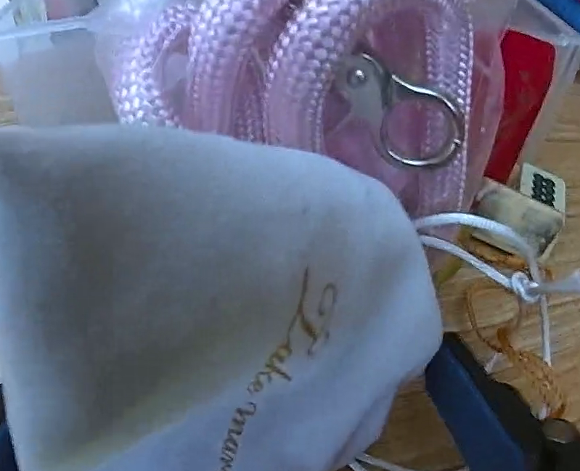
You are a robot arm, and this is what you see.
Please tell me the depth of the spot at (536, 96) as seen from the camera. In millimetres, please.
155
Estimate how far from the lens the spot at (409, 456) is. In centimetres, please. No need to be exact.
12
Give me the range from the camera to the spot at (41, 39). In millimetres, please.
131
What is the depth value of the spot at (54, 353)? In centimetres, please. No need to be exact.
5
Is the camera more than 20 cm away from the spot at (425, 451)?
no
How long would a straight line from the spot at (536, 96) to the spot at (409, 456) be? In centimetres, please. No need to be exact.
14
